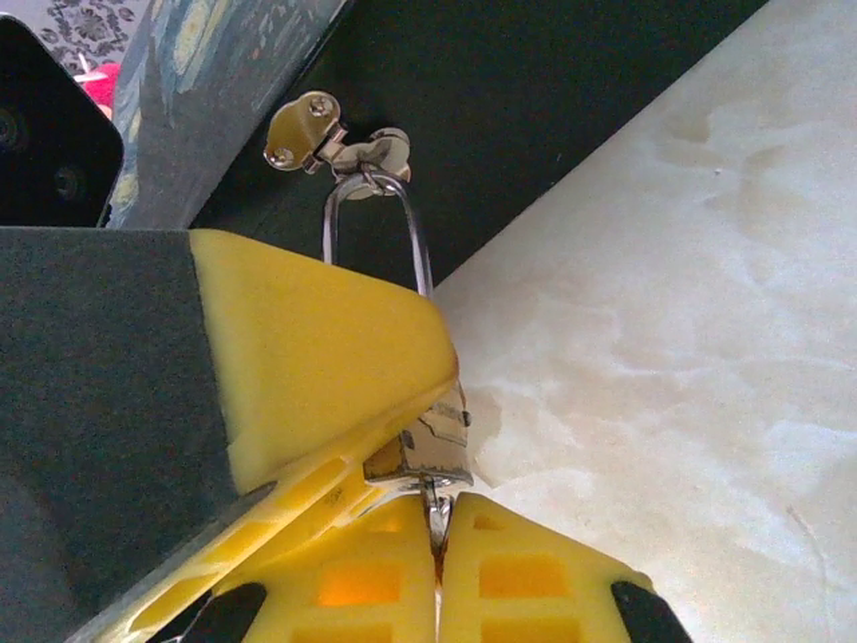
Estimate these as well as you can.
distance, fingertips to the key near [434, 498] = 0.4in
